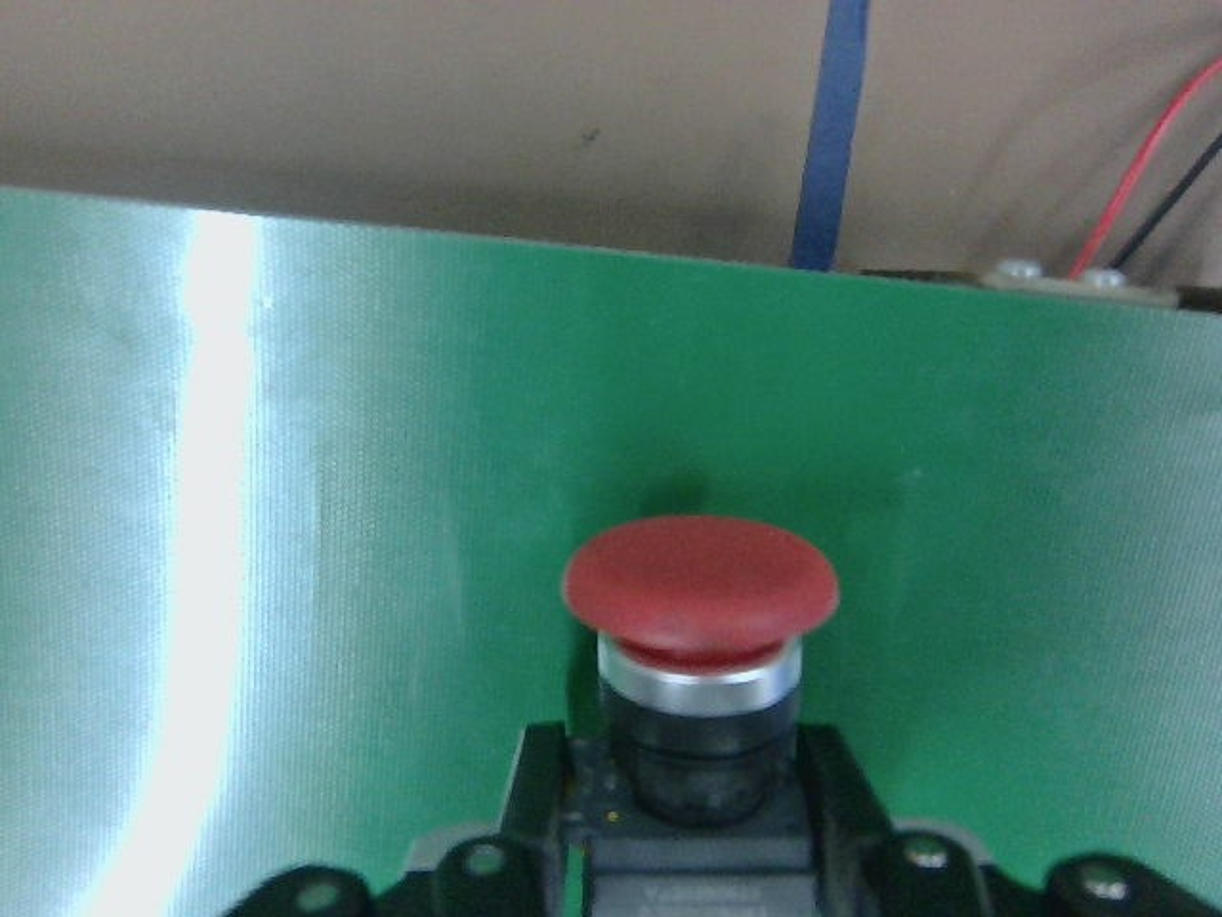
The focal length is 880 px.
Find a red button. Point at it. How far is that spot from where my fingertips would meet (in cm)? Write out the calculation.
Where the fingertips would meet: pixel (682, 784), depth: about 16.0 cm
Red button: pixel (697, 593), depth: about 12.7 cm
Forward = object depth - fingertip depth = 12.7 - 16.0 = -3.3 cm
Right of the fingertips: about 0.0 cm
Down from the fingertips: about -4.0 cm
Distance = sqrt(forward^2 + right^2 + down^2) = sqrt((-3.3)^2 + 0.0^2 + (-4.0)^2) = 5.2 cm
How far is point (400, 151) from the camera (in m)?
0.207
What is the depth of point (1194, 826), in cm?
16.4
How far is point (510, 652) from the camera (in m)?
0.159
